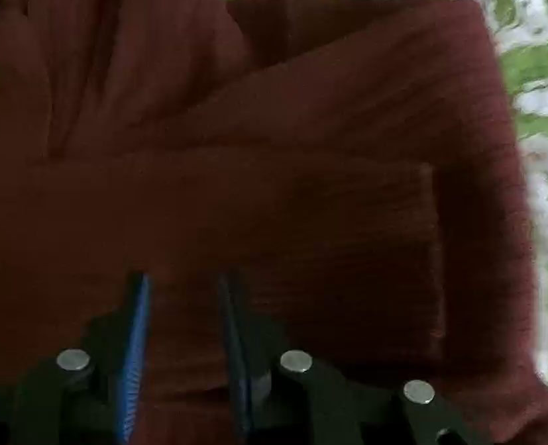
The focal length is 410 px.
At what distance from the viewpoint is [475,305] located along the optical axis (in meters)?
0.113

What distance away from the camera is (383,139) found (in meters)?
0.145

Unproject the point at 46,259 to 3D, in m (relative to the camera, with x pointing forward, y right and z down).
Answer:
(0.178, -0.110, 0.020)

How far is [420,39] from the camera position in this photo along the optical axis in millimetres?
149

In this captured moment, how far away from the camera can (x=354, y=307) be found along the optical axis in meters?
0.129

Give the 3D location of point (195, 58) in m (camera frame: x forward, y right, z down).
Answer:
(0.195, -0.038, -0.084)

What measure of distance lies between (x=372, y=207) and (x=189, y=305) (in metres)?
0.077

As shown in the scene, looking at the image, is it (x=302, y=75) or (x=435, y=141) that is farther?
(x=302, y=75)

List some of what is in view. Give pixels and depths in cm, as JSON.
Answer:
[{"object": "dark maroon ribbed hoodie", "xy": [186, 155], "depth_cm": 16.8}]

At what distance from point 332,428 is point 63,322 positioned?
0.147 m

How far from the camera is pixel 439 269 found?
0.122m

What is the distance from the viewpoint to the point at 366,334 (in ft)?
0.412

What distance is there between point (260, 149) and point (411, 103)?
6.3cm

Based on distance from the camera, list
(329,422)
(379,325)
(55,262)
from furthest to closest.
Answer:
(55,262) → (379,325) → (329,422)

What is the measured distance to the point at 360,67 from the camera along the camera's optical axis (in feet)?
0.505

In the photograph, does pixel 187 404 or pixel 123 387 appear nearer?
pixel 123 387

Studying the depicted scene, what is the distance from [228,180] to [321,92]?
0.169 ft

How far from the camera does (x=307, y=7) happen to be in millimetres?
188
